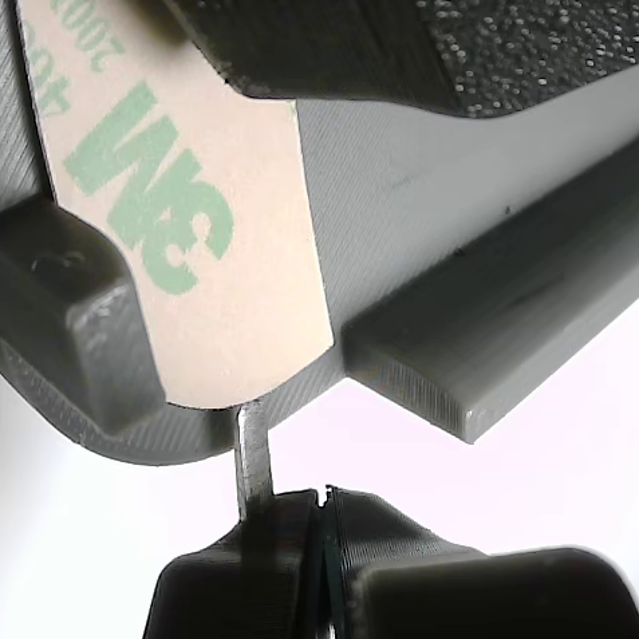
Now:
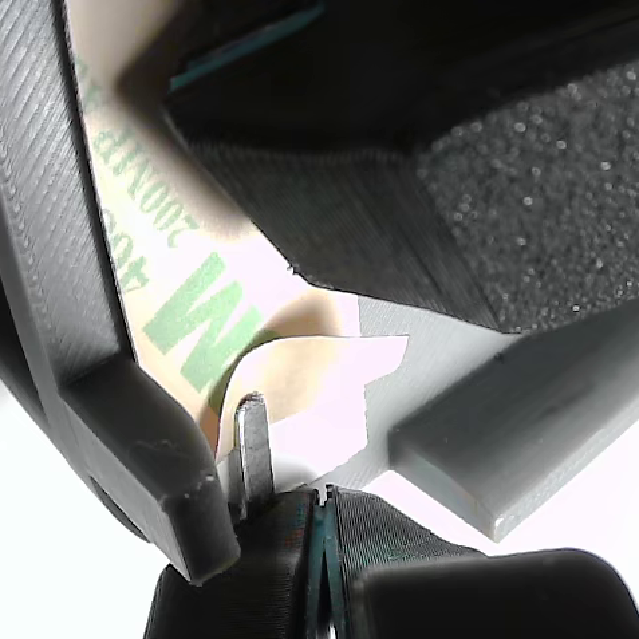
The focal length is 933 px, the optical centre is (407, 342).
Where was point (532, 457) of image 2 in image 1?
[503, 346]
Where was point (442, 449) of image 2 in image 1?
[403, 341]
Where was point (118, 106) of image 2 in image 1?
out of view
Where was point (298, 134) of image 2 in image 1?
out of view
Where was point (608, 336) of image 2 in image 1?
[576, 231]
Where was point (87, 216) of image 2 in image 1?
[7, 33]
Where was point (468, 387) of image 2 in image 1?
[427, 281]
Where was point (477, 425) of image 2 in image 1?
[440, 317]
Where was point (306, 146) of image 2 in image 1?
out of view
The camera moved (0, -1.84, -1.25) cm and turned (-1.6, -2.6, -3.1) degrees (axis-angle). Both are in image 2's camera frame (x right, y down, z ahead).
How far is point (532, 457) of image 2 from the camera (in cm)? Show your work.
Same point in image 1: (503, 346)
Lens distortion: small
Corrected for the turn = (503, 346) rotated by (1.6, 2.6, 3.1) degrees = (546, 326)
Parallax in y = 326 - 457 = -131 px
Pixels from centre = 326 - 342 = -16 px
Depth = (focal length * move down - pixels from centre * move ahead) / parallax = (933 * (-1.84) - (-16) * (-1.25)) / (-131) = (-1716.72 - 20) / (-131) = -1736.72 / (-131) = 13.3 cm
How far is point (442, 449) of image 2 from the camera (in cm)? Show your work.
Same point in image 1: (403, 341)
Lens distortion: small
Corrected for the turn = (403, 341) rotated by (1.6, 2.6, 3.1) degrees = (446, 316)
Parallax in y = 316 - 449 = -133 px
Pixels from centre = 316 - 342 = -26 px
Depth = (focal length * move down - pixels from centre * move ahead) / parallax = (933 * (-1.84) - (-26) * (-1.25)) / (-133) = (-1716.72 - 32.5) / (-133) = -1749.22 / (-133) = 13.2 cm
